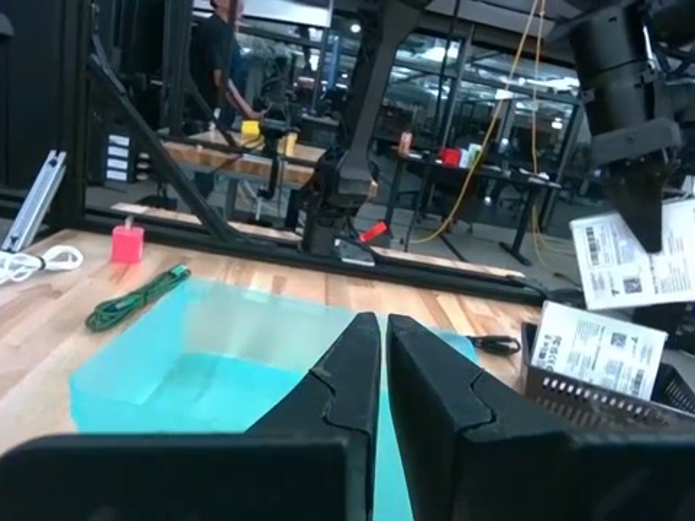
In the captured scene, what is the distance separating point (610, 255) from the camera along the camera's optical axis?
0.42 m

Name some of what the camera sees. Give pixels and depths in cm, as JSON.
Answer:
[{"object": "cube", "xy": [128, 242], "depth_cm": 58.2}]

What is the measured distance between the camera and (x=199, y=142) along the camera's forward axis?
176.5 cm

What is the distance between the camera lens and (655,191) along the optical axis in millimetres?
381

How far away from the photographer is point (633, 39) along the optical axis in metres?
0.38

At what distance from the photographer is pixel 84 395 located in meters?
0.25

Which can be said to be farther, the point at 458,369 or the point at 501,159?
the point at 501,159

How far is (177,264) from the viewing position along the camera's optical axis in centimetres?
62.4

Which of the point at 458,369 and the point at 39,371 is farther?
the point at 39,371

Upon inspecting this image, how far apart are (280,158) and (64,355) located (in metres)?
1.30

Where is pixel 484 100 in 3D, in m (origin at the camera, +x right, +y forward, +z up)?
(1.269, 4.364, 1.486)

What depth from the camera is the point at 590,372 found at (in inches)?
18.66

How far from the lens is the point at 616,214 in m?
0.41

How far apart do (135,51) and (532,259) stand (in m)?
3.56

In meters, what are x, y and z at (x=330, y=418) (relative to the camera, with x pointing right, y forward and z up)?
(-0.002, 0.061, -0.021)

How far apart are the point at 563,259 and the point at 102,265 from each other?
4643 millimetres

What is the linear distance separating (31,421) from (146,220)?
17.23 inches

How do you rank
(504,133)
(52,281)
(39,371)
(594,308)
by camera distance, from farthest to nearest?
(504,133)
(52,281)
(594,308)
(39,371)
